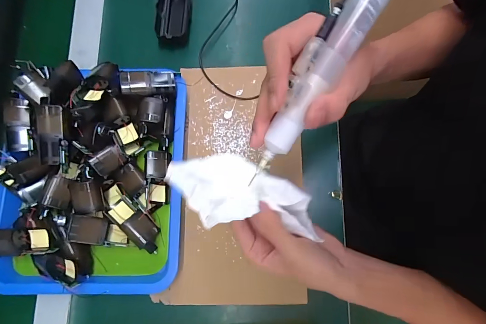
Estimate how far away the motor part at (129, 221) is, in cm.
38.3
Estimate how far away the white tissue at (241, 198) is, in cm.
23.6
